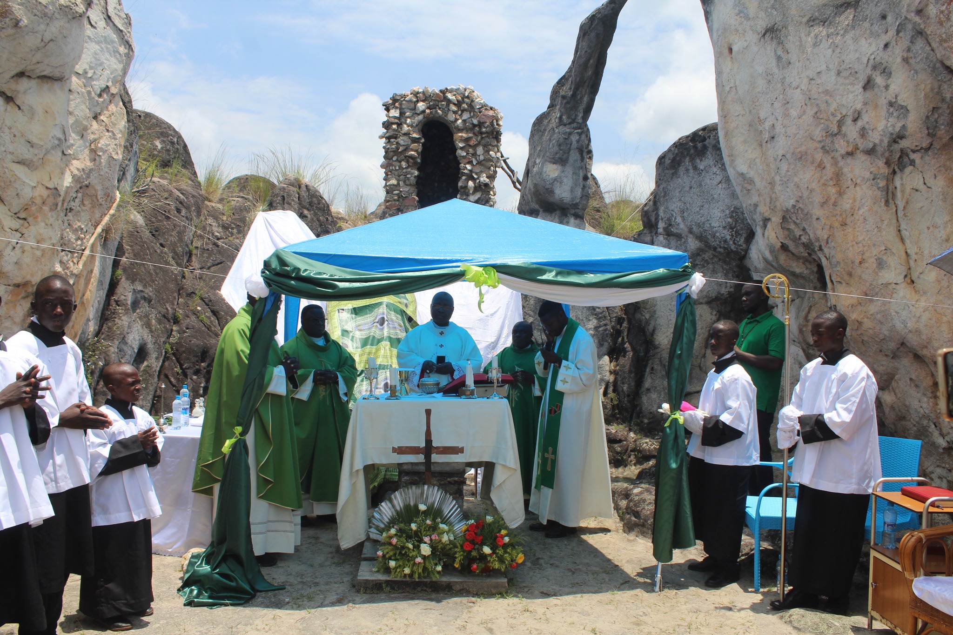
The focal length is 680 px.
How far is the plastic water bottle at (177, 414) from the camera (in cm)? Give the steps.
Edges: (177, 395), (176, 429)
Physical size ≈ 27.4 cm
Size in the image = sqrt((177 - 176)^2 + (429 - 395)^2) = 34 px
Distance from the camera = focal length * physical size / size in the image = 680 * 27.4 / 34 = 548.0 cm
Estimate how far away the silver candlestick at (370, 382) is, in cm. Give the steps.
Edges: (369, 367), (369, 395)
Physical size ≈ 21.8 cm
Size in the image = 395 - 367 = 28 px
Distance from the camera = focal length * physical size / size in the image = 680 * 21.8 / 28 = 529.4 cm
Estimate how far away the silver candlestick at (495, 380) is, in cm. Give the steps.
Edges: (494, 366), (496, 397)
Physical size ≈ 26.0 cm
Size in the image = sqrt((496 - 494)^2 + (397 - 366)^2) = 31 px
Distance from the camera = focal length * physical size / size in the image = 680 * 26.0 / 31 = 570.3 cm
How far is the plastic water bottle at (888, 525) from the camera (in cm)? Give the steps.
Edges: (890, 502), (889, 549)
Physical size ≈ 26.3 cm
Size in the image = sqrt((890 - 889)^2 + (549 - 502)^2) = 47 px
Distance from the camera = focal length * physical size / size in the image = 680 * 26.3 / 47 = 380.5 cm
